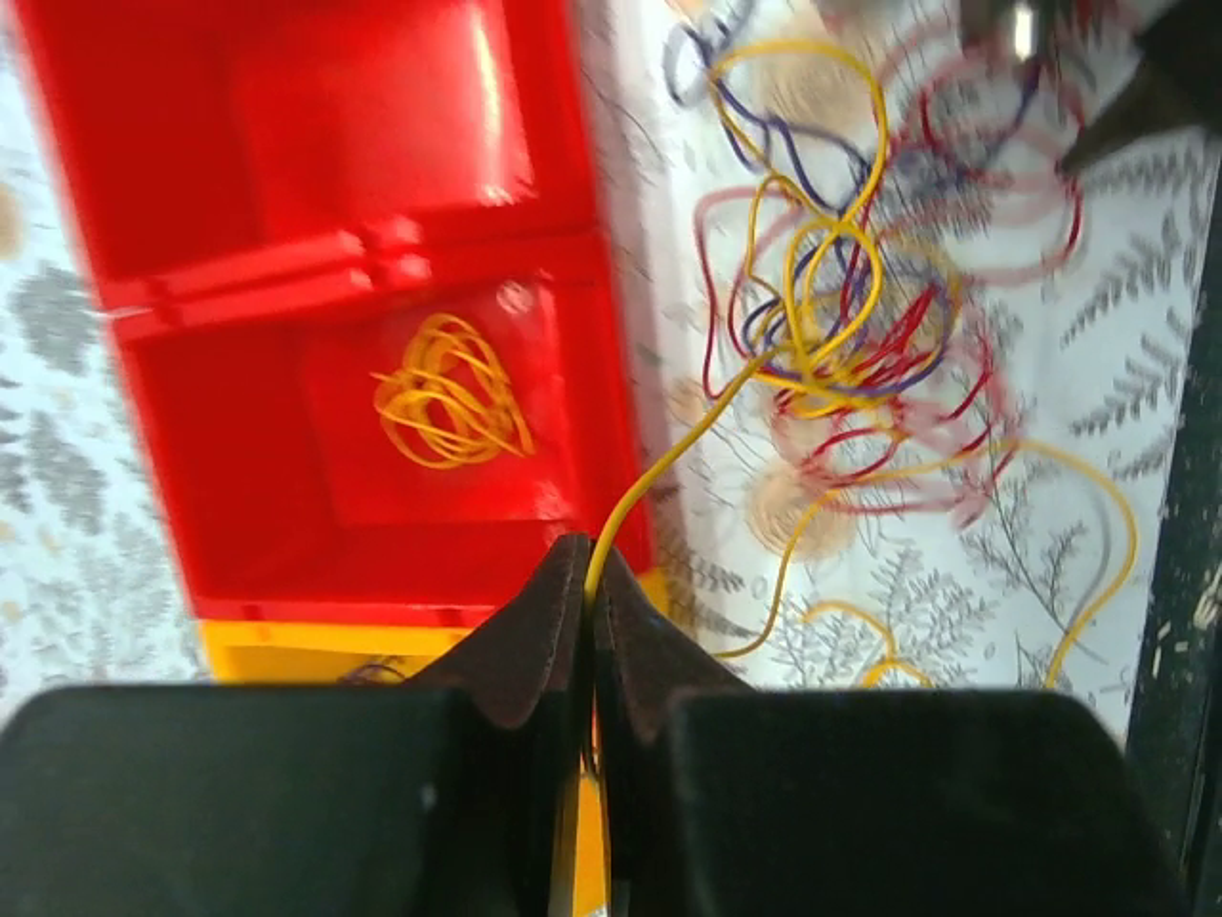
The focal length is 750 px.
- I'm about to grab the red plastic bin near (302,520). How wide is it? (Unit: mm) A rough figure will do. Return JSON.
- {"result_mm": 117}
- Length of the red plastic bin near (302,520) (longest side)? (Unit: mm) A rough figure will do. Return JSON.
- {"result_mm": 179}
